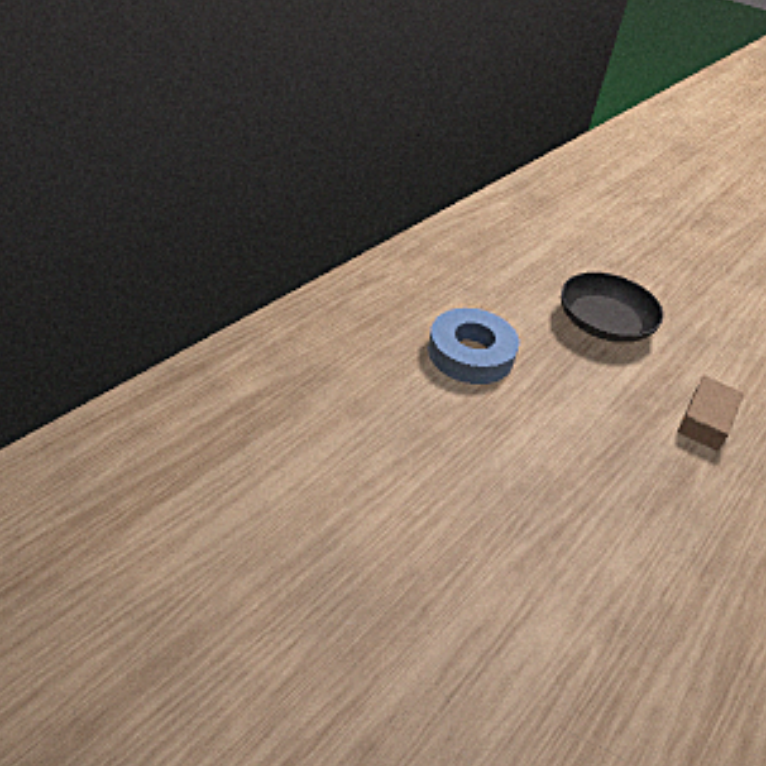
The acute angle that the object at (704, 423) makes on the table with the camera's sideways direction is 57 deg.
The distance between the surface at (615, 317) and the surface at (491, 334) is 5.0 inches.
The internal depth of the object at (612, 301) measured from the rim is 0.7 inches.
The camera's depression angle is 44 deg.
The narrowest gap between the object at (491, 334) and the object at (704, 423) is 5.0 inches.
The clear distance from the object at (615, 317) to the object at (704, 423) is 2.1 inches.
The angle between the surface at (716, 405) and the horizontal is 0 deg.
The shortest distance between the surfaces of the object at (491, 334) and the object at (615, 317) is 2.2 inches.
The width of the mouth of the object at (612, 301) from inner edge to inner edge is 3.3 inches.
